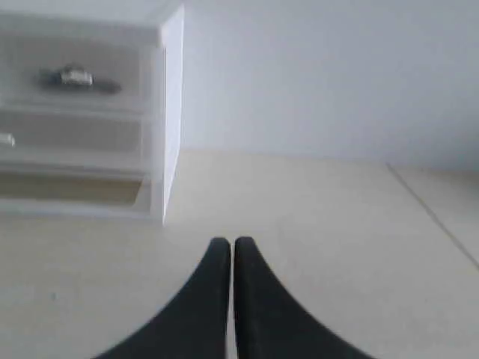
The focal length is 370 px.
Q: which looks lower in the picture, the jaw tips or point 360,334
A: Point 360,334 is lower in the picture.
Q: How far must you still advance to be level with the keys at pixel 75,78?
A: Around 30.4 centimetres to go.
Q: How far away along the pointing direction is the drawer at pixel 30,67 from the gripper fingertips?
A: That'd be 29.8 centimetres.
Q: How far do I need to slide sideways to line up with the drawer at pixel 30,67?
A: 21.2 centimetres left or so.
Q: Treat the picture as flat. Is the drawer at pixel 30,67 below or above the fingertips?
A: The drawer at pixel 30,67 appears above the fingertips in the picture.
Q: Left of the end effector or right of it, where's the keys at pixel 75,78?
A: The answer is left.
